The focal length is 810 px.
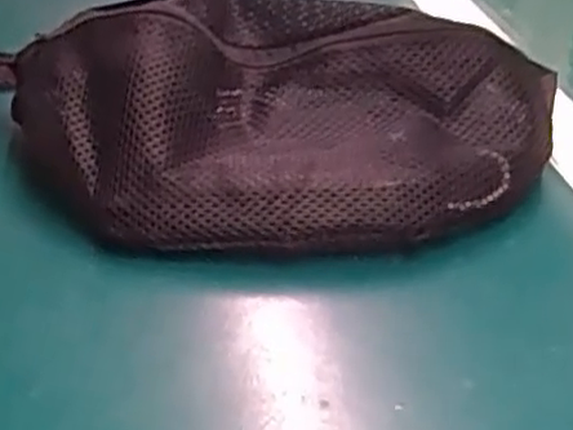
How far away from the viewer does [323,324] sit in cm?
32.2

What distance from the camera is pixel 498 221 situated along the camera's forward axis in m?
0.377

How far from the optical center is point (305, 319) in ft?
1.072

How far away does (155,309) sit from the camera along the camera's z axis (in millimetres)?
336

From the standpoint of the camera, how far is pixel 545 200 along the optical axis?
0.394 m

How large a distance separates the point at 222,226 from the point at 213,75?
3.45 inches

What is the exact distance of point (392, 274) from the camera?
13.64 inches

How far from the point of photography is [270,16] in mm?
420

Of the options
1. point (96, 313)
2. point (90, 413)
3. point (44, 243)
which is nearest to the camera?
point (90, 413)

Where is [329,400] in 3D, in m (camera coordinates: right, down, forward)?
(0.016, 0.068, 0.294)

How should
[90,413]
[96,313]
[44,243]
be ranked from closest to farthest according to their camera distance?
1. [90,413]
2. [96,313]
3. [44,243]

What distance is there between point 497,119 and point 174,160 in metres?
0.155

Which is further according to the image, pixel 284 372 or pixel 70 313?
pixel 70 313

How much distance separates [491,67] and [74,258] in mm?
216

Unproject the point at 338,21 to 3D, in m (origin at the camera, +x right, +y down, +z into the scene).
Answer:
(0.026, -0.096, 0.402)

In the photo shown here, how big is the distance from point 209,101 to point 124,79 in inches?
1.62

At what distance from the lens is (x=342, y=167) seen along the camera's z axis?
1.188 ft

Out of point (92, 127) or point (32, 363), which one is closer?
point (32, 363)

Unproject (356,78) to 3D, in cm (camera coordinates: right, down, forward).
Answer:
(3.4, -6.6, 39.2)

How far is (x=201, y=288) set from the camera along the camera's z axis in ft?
1.132

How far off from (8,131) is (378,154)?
0.223m

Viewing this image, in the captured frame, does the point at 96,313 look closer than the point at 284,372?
No

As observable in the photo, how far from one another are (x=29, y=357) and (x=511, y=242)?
0.705ft
